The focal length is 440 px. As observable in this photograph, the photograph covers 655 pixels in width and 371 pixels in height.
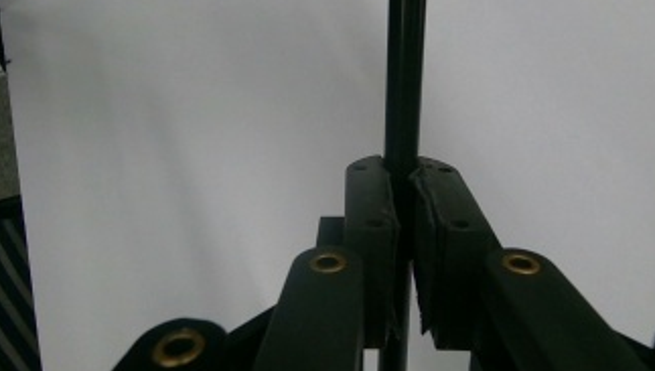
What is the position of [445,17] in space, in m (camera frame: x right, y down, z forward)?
(0.073, -0.104, 0.266)

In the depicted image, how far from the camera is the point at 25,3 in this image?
261mm

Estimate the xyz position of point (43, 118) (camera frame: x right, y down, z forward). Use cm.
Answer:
(-13.6, -3.2, 22.0)

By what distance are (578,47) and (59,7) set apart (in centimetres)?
30.6

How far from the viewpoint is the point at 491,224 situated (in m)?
0.193

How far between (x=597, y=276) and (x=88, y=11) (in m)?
0.298

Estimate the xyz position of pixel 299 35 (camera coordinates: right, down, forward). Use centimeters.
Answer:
(-1.6, -8.6, 25.3)

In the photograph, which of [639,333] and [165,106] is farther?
[165,106]

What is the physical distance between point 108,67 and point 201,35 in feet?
0.168

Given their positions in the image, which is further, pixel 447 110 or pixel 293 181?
pixel 447 110

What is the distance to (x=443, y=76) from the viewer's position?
240 millimetres

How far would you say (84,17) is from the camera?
257mm

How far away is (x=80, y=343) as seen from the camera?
0.552 ft

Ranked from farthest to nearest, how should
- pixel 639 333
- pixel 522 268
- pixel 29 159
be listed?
pixel 29 159, pixel 639 333, pixel 522 268

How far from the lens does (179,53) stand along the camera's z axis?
0.799 feet

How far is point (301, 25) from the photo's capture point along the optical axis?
258 millimetres

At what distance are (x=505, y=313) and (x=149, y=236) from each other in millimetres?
163

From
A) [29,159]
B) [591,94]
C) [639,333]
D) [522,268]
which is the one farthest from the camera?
[591,94]

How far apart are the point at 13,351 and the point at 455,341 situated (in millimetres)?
267

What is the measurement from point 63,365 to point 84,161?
0.089 metres

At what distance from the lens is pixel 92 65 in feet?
0.781

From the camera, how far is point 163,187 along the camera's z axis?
20.2 centimetres

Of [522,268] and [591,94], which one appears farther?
[591,94]
